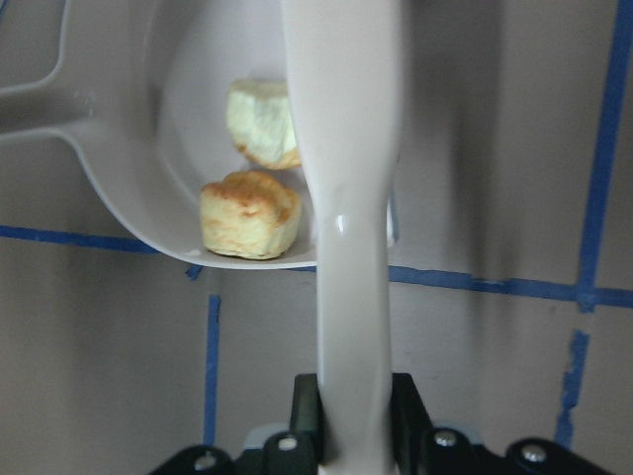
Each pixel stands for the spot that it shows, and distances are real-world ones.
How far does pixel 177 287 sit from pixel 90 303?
0.081 meters

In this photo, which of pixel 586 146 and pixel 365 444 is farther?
pixel 586 146

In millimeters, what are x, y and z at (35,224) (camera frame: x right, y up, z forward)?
(-231, 11, 373)

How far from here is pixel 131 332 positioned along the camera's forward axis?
14.13 inches

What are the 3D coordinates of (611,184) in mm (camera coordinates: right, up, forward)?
(166, 30, 260)

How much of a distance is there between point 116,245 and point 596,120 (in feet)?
1.099

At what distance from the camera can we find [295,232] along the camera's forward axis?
0.993 ft

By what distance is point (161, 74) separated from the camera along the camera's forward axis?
0.329 meters

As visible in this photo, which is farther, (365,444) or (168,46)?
(168,46)

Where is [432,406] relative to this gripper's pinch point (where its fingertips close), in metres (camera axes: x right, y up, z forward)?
(0.063, -0.053, 0.141)

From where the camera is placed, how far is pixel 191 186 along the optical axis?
1.088 ft

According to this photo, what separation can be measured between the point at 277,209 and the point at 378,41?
0.158m

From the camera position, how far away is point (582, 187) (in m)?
0.264

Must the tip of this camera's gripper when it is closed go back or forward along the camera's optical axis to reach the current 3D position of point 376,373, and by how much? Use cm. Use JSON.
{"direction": "back", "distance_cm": 1.9}

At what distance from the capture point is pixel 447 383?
0.974 ft

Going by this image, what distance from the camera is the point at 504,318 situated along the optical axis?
28.3cm

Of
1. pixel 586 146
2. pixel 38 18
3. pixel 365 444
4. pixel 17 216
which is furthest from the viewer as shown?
pixel 17 216

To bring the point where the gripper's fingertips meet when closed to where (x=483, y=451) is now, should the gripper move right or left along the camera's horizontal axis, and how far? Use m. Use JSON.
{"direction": "right", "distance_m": 0.029}

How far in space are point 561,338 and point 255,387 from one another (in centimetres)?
20.6

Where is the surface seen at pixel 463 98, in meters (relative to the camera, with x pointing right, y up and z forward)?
(0.087, 0.084, 0.276)

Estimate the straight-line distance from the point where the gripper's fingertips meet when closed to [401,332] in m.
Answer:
0.148

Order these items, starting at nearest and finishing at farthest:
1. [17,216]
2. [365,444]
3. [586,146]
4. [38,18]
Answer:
[365,444], [586,146], [38,18], [17,216]

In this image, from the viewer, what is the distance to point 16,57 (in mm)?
361

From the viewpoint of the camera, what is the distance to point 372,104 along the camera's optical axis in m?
0.141

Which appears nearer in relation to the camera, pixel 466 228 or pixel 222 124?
pixel 466 228

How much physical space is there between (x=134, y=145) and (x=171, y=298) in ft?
0.383
